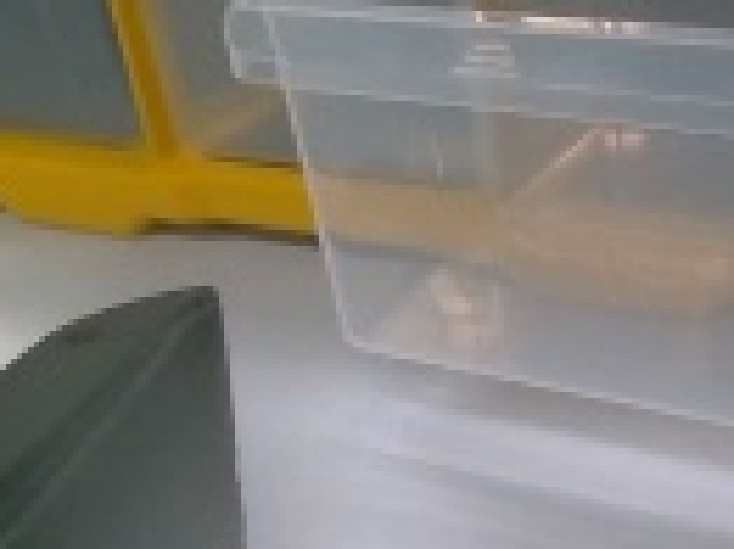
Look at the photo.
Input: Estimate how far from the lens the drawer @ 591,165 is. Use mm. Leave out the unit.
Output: 209
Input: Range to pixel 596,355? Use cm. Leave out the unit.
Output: 23.2
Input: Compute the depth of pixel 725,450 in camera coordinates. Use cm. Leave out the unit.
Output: 25.1
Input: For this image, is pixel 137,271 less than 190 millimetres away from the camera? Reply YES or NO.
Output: NO
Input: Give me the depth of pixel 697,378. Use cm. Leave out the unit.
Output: 21.9
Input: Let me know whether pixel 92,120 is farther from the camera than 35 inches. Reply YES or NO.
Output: NO
